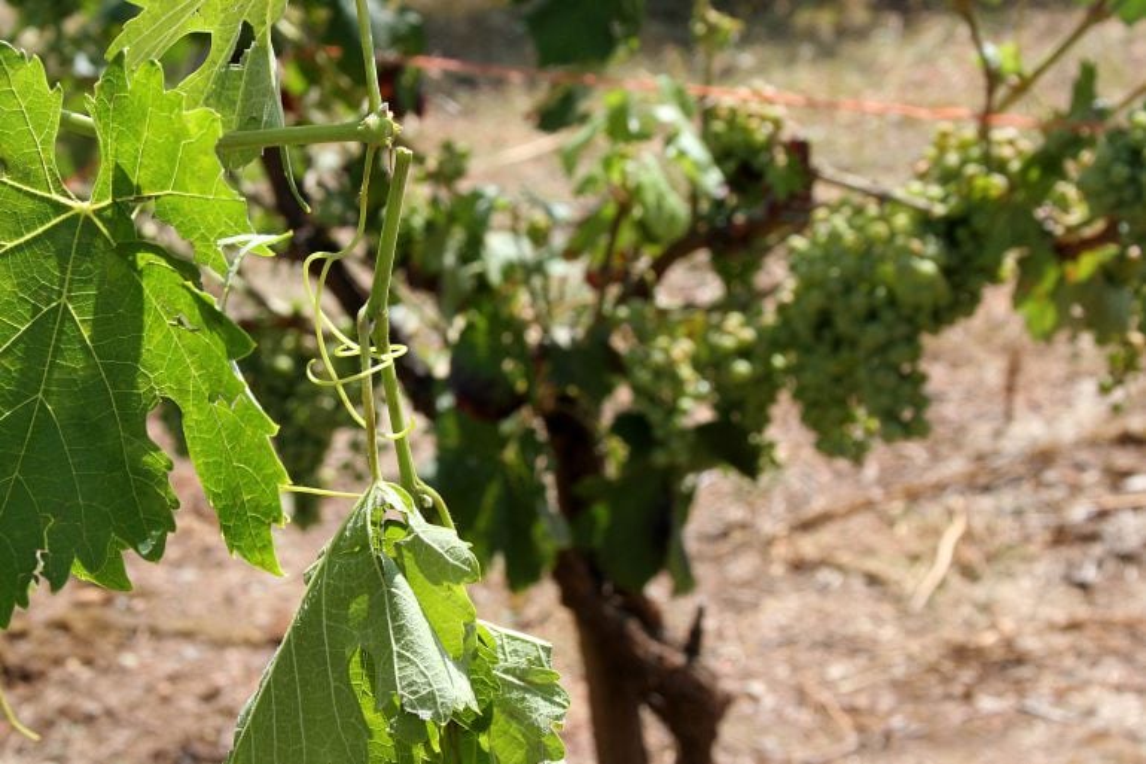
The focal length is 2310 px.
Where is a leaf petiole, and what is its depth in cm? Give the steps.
Pixel: (280, 136)
Edges: (60, 124), (396, 133)
Size in pixels = sqrt((396 - 60)^2 + (133 - 124)^2) = 336 px
Real size: about 8.6 cm
Distance = focal length * real size / size in pixels = 2310 * 8.6 / 336 = 59.1 cm
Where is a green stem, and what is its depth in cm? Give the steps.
Pixel: (383, 317)
Edges: (395, 151), (404, 487)
Size in pixels = sqrt((404 - 395)^2 + (487 - 151)^2) = 336 px
Real size: about 8.6 cm
Distance = focal length * real size / size in pixels = 2310 * 8.6 / 336 = 59.1 cm
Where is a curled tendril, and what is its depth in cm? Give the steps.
Pixel: (329, 328)
Edges: (359, 426), (368, 146)
Size in pixels = sqrt((368 - 359)^2 + (426 - 146)^2) = 280 px
Real size: about 8.2 cm
Distance = focal length * real size / size in pixels = 2310 * 8.2 / 280 = 67.7 cm
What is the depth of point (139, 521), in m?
0.63
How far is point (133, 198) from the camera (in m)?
0.62
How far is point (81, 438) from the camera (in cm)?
62.6
